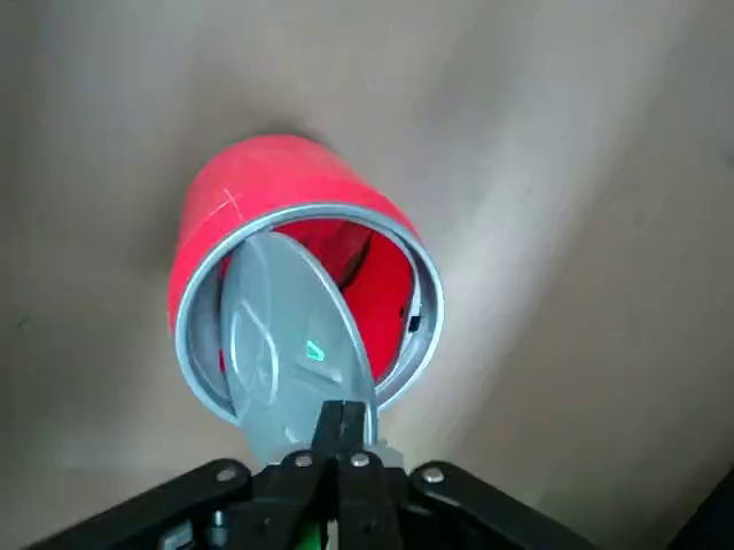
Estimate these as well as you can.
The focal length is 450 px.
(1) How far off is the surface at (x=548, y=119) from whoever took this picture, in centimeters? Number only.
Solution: 49
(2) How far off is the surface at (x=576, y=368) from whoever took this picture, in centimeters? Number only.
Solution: 68
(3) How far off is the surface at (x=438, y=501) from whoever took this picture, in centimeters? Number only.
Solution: 10
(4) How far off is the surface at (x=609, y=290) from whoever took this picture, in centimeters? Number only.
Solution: 63
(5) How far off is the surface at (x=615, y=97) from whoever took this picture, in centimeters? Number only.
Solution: 51
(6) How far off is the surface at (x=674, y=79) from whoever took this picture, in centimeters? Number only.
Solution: 52
